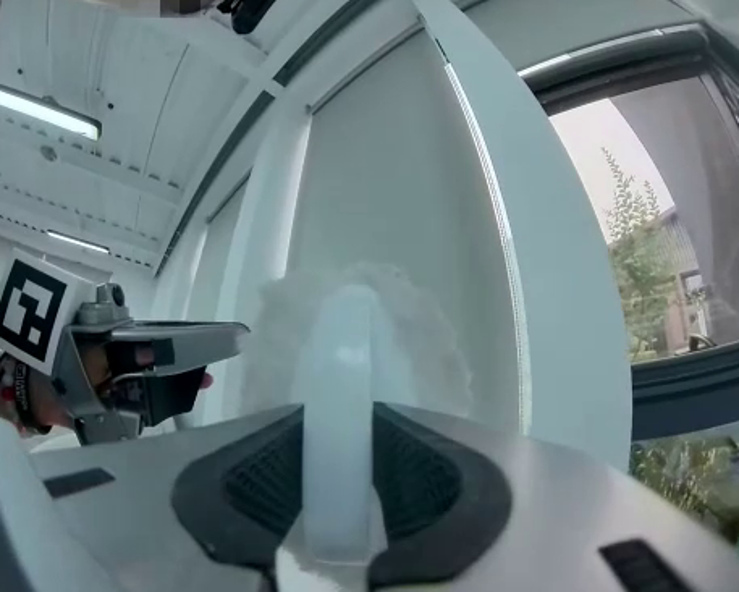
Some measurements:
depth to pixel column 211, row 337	16.0 cm
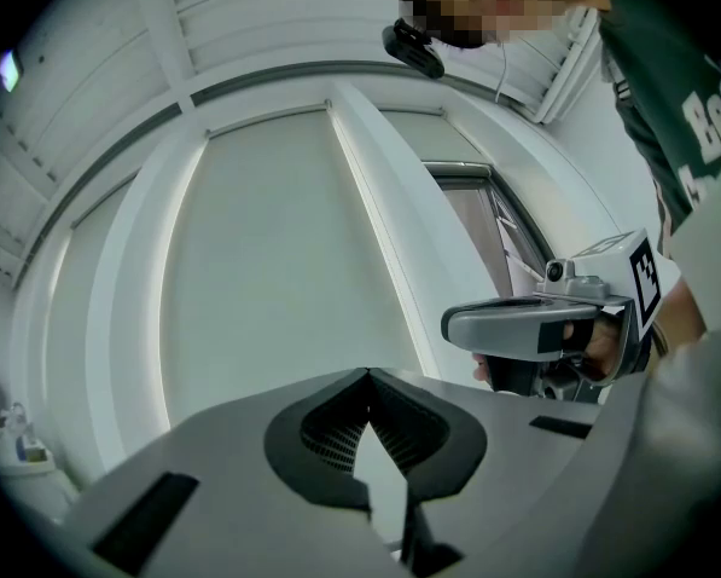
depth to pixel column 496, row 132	66.6 cm
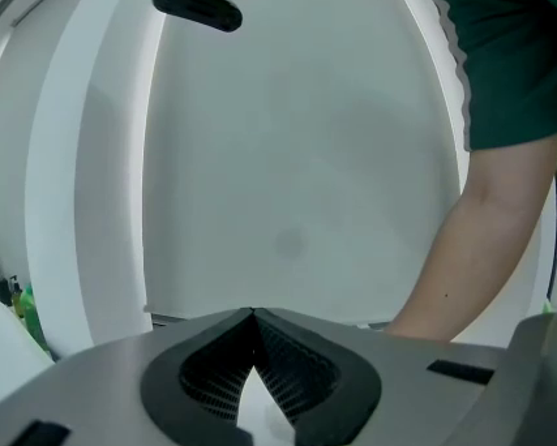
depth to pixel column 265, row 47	36.0 cm
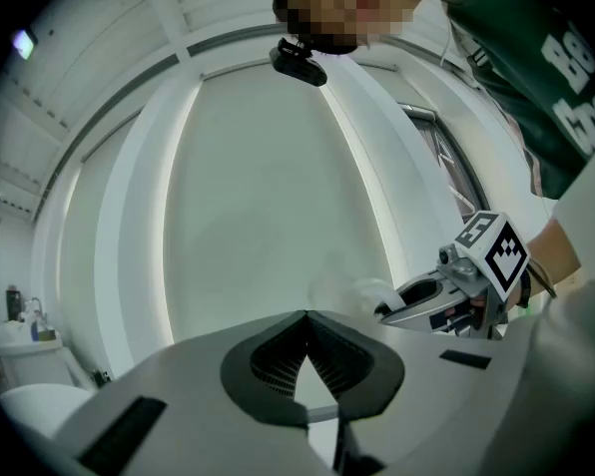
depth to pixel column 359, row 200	44.7 cm
